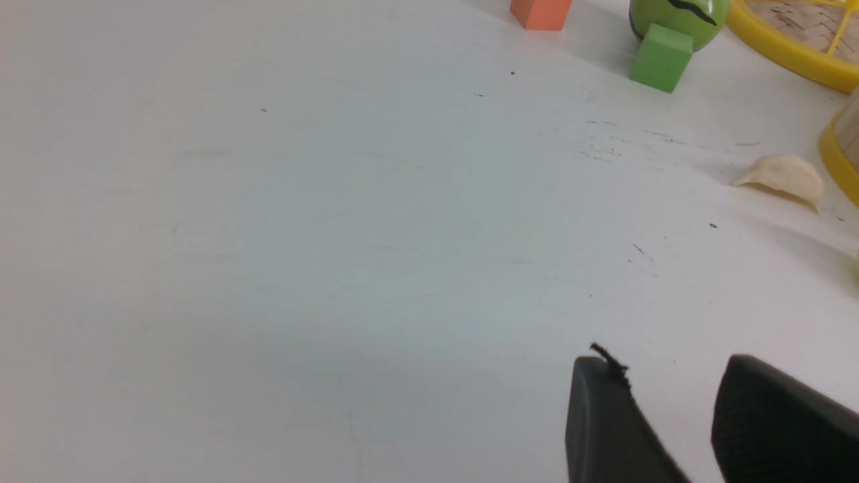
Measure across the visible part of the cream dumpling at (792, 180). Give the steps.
Real size ≈ 5.0 cm
Endpoints: (751, 166), (824, 191)
Size in pixels = √((824 - 751)² + (191 - 166)²) = 77 px
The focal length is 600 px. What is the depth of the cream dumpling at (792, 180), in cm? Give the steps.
Depth = focal length · real size / size in pixels = 600 · 5.0 / 77 = 39.0 cm
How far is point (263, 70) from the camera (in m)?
0.386
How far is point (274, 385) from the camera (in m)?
0.229
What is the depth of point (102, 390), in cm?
21.5
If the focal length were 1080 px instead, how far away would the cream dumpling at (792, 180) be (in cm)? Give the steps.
Depth = focal length · real size / size in pixels = 1080 · 5.0 / 77 = 70.1 cm
